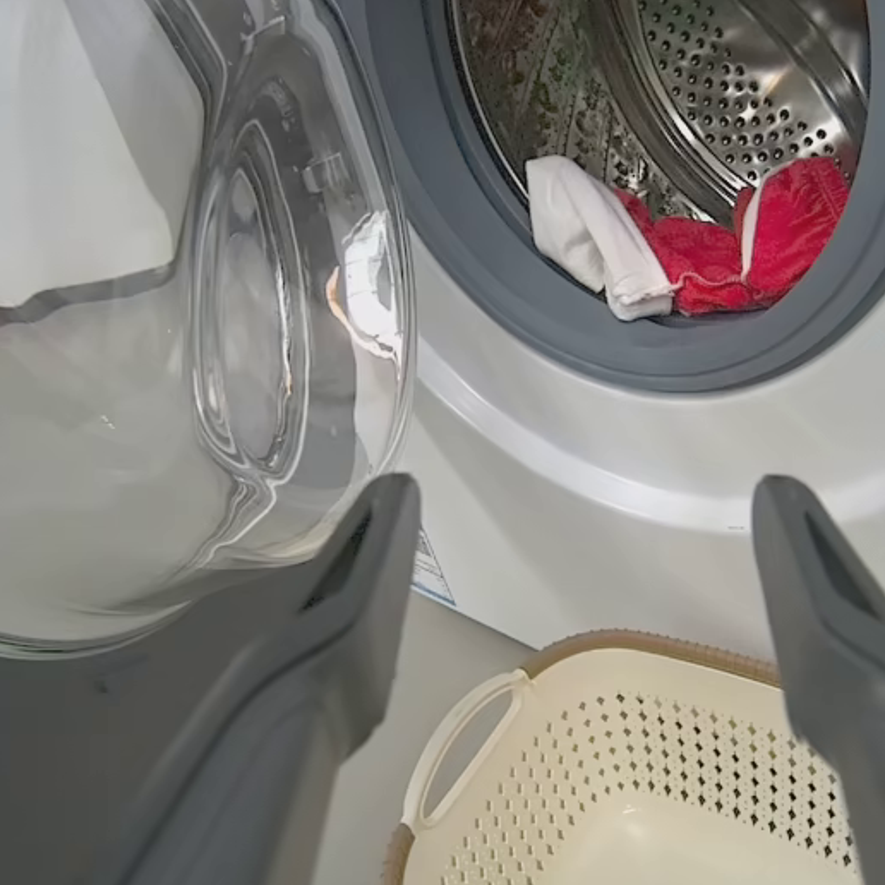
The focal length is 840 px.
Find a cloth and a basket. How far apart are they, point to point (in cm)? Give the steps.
Cloth: pixel (585, 232), depth ≈ 52.5 cm
Basket: pixel (632, 854), depth ≈ 53.6 cm
Offset across the image ≈ 39.6 cm
Depth offset = 53.6 - 52.5 = 1.1 cm
Total distance = sqrt(offset across the image^2 + depth offset^2) = sqrt(39.6^2 + 1.1^2) = 39.6 cm
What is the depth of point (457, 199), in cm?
52.0
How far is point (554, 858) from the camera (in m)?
0.533
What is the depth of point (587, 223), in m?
0.516
